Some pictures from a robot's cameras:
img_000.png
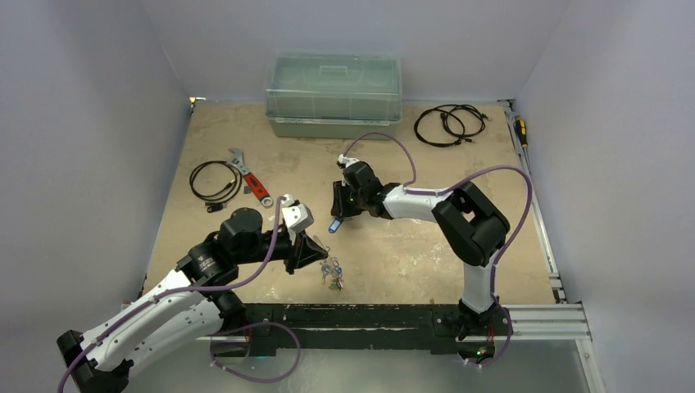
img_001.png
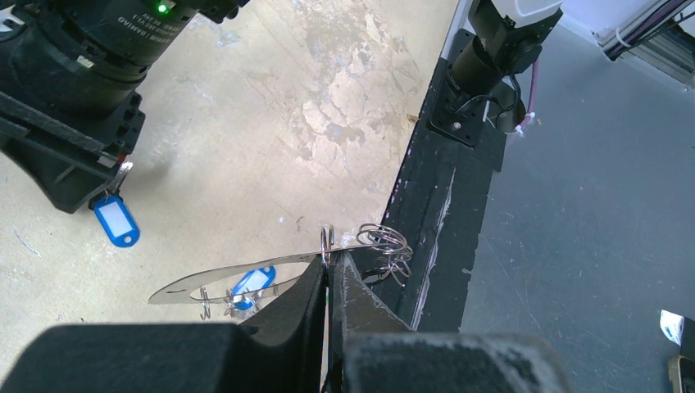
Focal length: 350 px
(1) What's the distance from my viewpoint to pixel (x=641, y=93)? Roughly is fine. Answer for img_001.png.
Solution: Roughly 0.62 m.
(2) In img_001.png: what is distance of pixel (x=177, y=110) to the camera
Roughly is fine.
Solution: That's 0.36 m.
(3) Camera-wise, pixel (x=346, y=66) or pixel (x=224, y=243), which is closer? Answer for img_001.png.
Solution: Looks like pixel (x=224, y=243).
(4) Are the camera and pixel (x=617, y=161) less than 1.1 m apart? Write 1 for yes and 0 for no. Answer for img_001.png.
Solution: 1
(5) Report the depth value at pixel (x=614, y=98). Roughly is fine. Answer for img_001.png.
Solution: 0.59 m.
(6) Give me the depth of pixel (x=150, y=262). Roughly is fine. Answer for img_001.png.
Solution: Approximately 0.30 m.
